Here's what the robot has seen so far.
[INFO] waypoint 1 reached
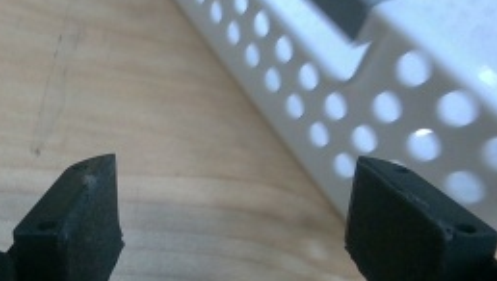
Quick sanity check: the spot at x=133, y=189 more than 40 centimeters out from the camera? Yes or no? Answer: no
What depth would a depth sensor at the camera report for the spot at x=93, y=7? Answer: 21.0 centimeters
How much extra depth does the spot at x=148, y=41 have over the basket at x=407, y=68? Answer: 9.7 centimeters
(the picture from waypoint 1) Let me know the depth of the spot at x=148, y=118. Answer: 17.5 centimeters
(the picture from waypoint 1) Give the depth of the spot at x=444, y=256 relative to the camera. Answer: 7.4 centimeters
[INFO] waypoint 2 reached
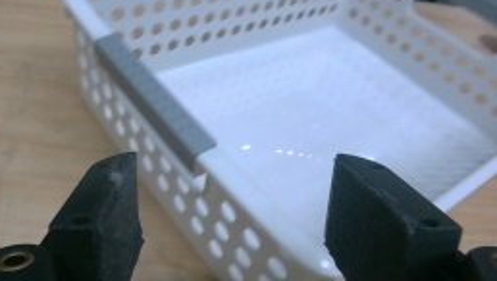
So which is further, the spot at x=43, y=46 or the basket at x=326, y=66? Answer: the basket at x=326, y=66
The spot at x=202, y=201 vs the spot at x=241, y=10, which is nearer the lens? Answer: the spot at x=202, y=201
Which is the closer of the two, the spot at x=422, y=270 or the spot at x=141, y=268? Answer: the spot at x=422, y=270
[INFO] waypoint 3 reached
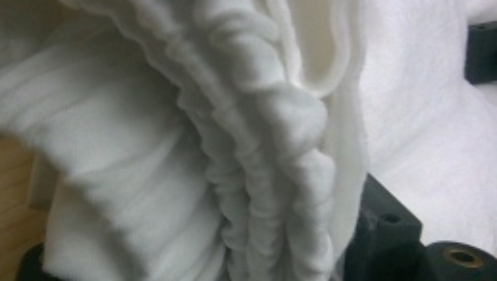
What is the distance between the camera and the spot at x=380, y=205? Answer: 8.1 centimeters
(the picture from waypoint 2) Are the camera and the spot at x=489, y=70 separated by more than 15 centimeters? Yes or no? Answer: yes
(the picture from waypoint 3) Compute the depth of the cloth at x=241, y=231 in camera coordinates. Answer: 7.0 centimeters
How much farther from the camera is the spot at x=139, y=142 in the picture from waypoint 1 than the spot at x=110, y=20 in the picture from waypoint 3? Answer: 9.7 centimeters
